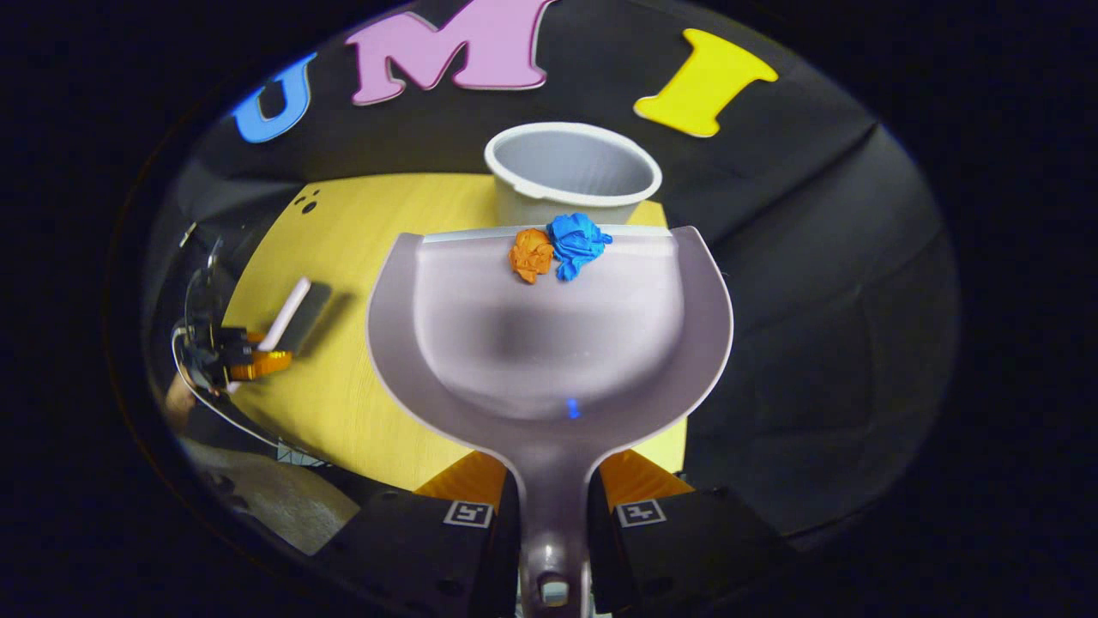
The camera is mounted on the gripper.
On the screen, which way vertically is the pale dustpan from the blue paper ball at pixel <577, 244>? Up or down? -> down
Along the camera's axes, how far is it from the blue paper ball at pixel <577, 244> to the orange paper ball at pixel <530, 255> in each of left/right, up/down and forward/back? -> left 1.2 inches, down 0.3 inches, forward 0.1 inches
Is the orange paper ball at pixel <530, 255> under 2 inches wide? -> yep
